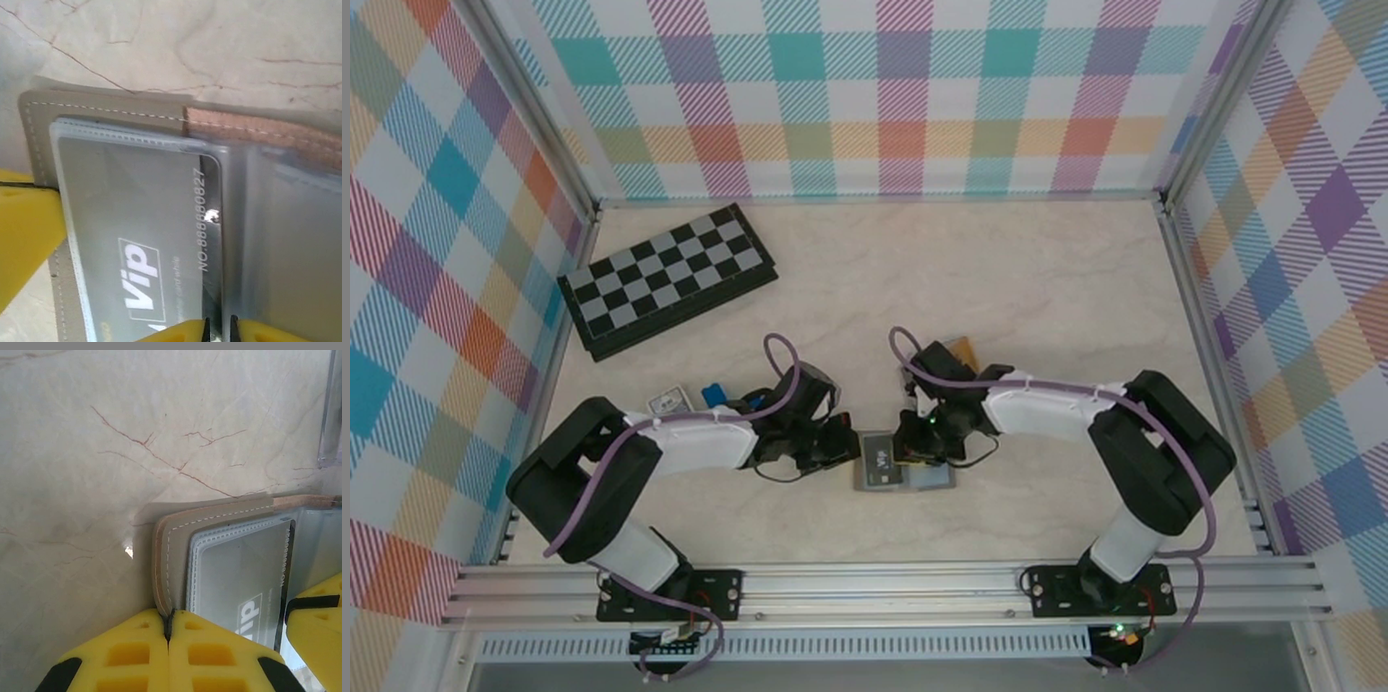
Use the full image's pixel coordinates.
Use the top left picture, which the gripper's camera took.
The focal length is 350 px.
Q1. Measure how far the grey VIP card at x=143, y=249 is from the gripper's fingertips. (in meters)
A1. 0.033 meters

